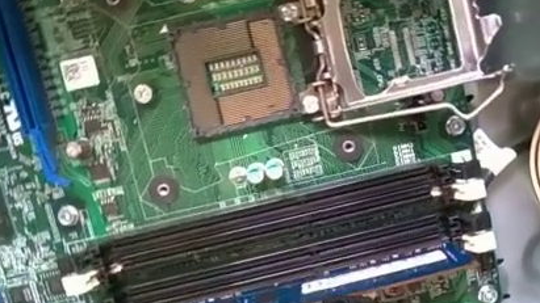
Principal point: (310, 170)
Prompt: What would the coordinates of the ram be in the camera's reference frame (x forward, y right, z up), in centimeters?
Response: (18.8, -1.5, -4.7)

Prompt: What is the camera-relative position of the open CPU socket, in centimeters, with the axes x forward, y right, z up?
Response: (19.9, -2.9, 3.8)

